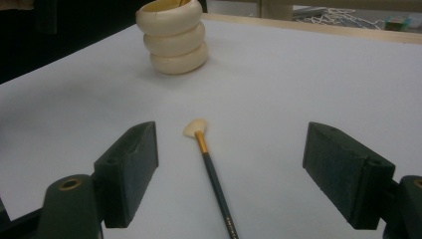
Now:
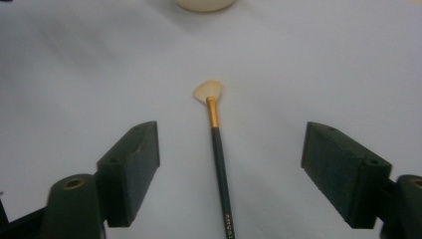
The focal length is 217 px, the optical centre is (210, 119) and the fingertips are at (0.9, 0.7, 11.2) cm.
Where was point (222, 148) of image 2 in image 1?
[214, 168]
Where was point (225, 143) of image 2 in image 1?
[216, 164]
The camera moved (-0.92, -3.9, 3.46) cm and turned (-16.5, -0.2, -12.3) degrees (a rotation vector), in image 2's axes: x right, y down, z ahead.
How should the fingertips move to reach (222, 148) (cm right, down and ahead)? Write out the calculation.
In image 1: (214, 168)
Lens distortion: small
Corrected for the turn = (214, 168) rotated by (16.5, 0.2, 12.3) degrees = (211, 105)
Disparity in y = 105 - 148 = -43 px
Pixels from centre = 105 - 119 = -14 px
Depth = (focal length * move down - pixels from centre * move ahead) / disparity = (217 * (-3.9) - (-14) * 3.46) / (-43) = (-846.3 - (-48.44)) / (-43) = -797.86 / (-43) = 18.6 cm
Right of the camera = (x - centre x) * depth / focal length = (222 - 210) * 18.6 / 217 = 1.0 cm
Down from the camera = (y - centre y) * depth / focal length = (148 - 119) * 18.6 / 217 = 2.5 cm
Offset = (right, down, depth) - fingertips = (1.0, 2.5, 18.6) - (0.9, 0.7, 11.2) = (0.1, 1.8, 7.4) cm
If I closed now, would that point be between the fingertips? no
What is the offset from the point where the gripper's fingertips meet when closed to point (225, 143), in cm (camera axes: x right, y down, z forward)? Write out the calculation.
In image 1: (216, 164)
Lens distortion: small
Corrected for the turn = (216, 164) rotated by (16.5, 0.2, 12.3) degrees = (214, 102)
Disparity in y = 102 - 143 = -41 px
Pixels from centre = 102 - 119 = -17 px
Depth = (focal length * move down - pixels from centre * move ahead) / disparity = (217 * (-3.9) - (-17) * 3.46) / (-41) = (-846.3 - (-58.82)) / (-41) = -787.48 / (-41) = 19.2 cm
Right of the camera = (x - centre x) * depth / focal length = (225 - 210) * 19.2 / 217 = 1.3 cm
Down from the camera = (y - centre y) * depth / focal length = (143 - 119) * 19.2 / 217 = 2.1 cm
Offset = (right, down, depth) - fingertips = (1.3, 2.1, 19.2) - (0.9, 0.7, 11.2) = (0.4, 1.4, 8.0) cm
If I closed now, would that point be between the fingertips? no
